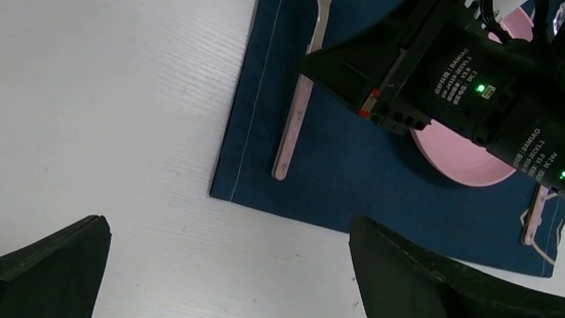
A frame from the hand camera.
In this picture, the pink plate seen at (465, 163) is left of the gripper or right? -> right
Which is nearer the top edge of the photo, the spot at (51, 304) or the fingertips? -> the fingertips
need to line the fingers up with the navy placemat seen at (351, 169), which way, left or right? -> right
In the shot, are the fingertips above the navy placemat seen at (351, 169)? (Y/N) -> N
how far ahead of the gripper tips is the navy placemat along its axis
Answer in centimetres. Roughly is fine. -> 17 centimeters
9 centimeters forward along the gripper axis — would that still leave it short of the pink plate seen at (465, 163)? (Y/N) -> Y
